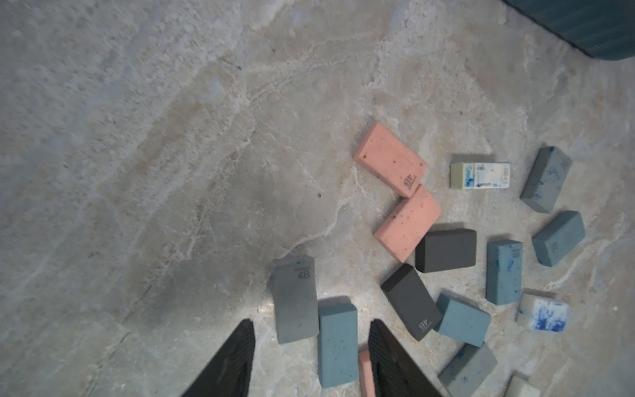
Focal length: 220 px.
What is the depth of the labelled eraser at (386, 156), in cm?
14.1
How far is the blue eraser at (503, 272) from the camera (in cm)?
16.2
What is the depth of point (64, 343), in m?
0.109
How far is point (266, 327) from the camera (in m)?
0.134
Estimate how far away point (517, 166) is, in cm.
17.6
